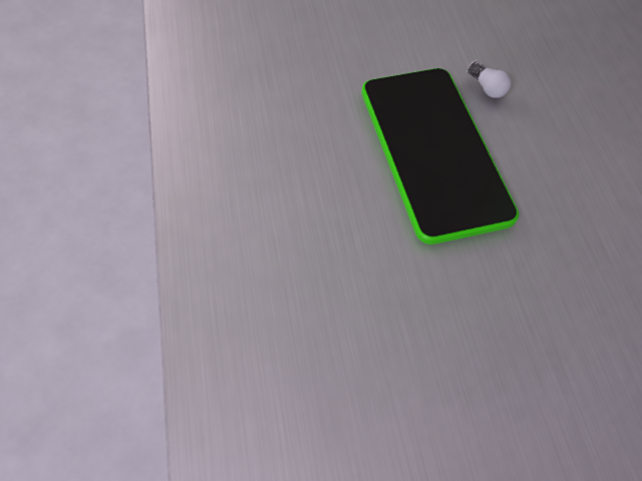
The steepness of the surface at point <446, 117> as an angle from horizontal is 0 deg.
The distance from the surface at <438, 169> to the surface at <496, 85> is 89mm.
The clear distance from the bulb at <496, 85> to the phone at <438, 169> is 12mm.
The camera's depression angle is 59 deg.
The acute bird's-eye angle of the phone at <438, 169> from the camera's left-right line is 76 deg.
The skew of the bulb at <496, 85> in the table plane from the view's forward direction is 44 deg.
